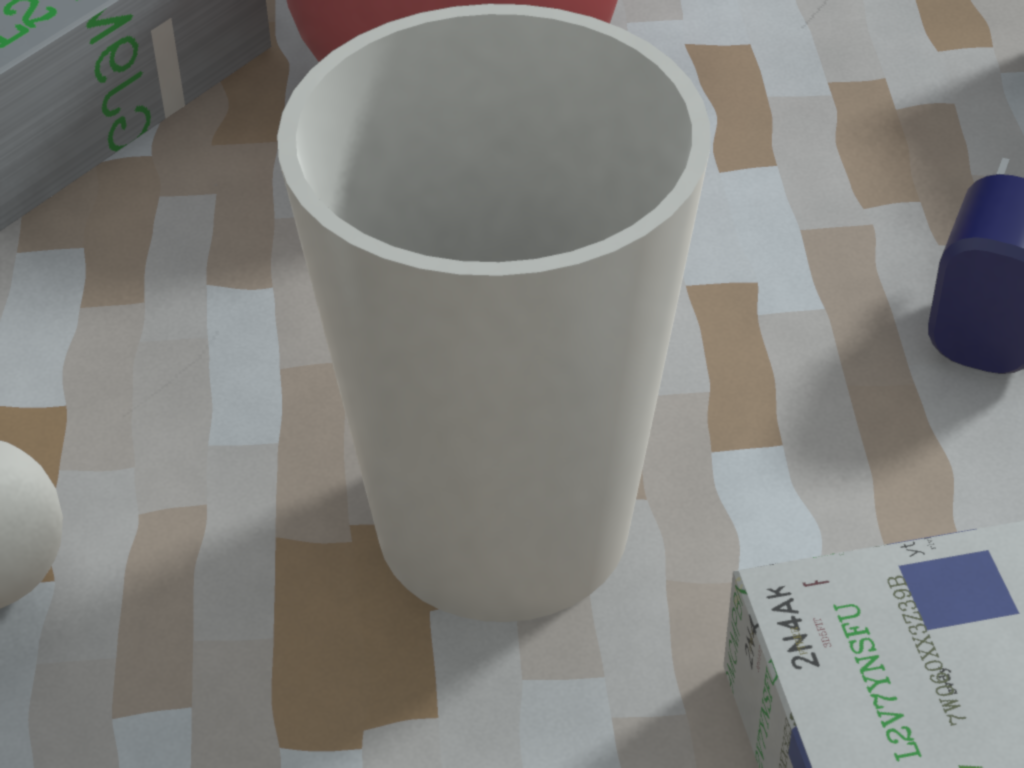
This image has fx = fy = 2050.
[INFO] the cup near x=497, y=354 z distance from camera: 32.6 cm
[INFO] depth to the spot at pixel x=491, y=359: 32.7 cm
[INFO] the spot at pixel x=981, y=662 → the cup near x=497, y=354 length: 9.8 cm
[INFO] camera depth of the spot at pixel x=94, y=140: 48.0 cm
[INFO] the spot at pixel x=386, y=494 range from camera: 37.2 cm
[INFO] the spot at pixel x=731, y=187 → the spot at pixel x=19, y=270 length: 16.4 cm
